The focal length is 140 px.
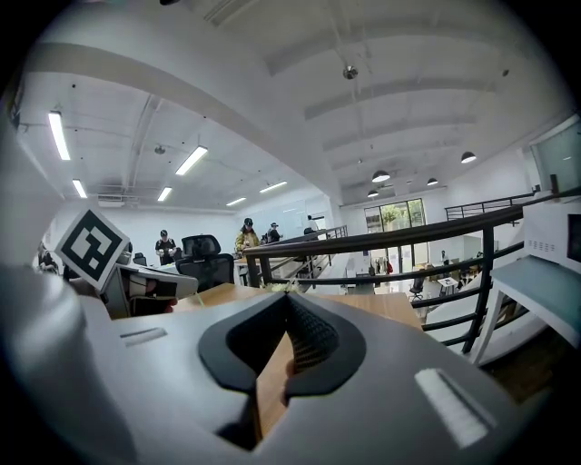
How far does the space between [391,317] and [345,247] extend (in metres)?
0.391

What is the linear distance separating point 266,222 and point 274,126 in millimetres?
4659

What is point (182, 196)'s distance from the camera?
4691 millimetres

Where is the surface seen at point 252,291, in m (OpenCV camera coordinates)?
(-0.238, 0.410, 0.828)

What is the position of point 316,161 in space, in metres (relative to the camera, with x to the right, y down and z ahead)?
(0.672, -1.669, 3.206)

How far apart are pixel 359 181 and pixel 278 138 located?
19.269ft

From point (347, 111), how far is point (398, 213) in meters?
5.314

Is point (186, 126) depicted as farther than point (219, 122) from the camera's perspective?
Yes

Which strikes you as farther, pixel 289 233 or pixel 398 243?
pixel 289 233

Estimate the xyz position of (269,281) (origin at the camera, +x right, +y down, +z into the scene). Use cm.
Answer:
(-14.7, 38.4, 94.6)

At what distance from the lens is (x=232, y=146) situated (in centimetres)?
330.1

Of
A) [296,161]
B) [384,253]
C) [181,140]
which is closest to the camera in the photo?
[296,161]

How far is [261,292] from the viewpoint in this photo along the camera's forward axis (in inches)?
30.65

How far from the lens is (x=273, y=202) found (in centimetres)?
599.1

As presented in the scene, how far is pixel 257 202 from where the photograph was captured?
20.294 ft

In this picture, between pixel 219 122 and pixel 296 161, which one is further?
pixel 296 161

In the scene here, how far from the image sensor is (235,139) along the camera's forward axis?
3051 mm

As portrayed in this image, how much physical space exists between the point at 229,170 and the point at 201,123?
2219 millimetres

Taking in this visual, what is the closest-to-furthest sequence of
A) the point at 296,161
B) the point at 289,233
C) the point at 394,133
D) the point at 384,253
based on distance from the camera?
the point at 296,161, the point at 394,133, the point at 289,233, the point at 384,253

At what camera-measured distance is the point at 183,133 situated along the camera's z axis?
7.478 feet

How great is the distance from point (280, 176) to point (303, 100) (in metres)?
3.447

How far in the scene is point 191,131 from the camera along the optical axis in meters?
2.294

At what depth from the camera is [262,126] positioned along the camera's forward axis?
126.7cm
